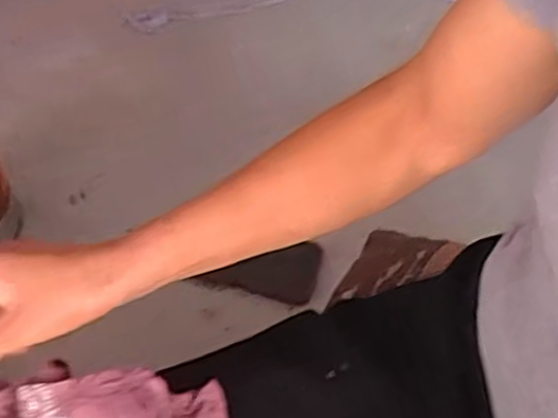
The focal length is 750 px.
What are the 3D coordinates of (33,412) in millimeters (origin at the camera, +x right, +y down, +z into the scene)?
(-146, 121, 457)

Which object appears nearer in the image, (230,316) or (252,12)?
(230,316)

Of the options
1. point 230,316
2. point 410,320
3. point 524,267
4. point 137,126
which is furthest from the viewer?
point 137,126

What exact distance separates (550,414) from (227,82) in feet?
2.579

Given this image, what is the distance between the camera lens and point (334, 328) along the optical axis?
1.749ft

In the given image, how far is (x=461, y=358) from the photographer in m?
0.510

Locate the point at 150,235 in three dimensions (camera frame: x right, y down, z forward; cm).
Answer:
(-7.4, 1.5, 43.6)

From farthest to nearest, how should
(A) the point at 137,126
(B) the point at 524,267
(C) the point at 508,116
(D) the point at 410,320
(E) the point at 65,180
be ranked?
(A) the point at 137,126 → (E) the point at 65,180 → (D) the point at 410,320 → (B) the point at 524,267 → (C) the point at 508,116

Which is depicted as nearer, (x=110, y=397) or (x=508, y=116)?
(x=508, y=116)

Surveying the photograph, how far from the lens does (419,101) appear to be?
16.37 inches

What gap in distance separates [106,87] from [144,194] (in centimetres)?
20.9

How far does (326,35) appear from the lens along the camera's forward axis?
3.662 ft

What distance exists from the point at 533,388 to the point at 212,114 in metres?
0.749

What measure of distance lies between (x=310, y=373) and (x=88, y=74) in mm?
692

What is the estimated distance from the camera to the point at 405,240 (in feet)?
2.193

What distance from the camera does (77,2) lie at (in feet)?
3.751

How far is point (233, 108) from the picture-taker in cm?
106.1

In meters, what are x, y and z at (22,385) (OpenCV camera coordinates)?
(-0.154, 0.106, 0.460)

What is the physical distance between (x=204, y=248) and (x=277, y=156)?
7.0cm

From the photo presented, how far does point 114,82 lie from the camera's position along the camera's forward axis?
106.7 centimetres

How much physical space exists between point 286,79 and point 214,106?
0.115 meters

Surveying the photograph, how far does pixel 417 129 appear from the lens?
16.69 inches

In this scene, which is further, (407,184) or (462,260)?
(462,260)
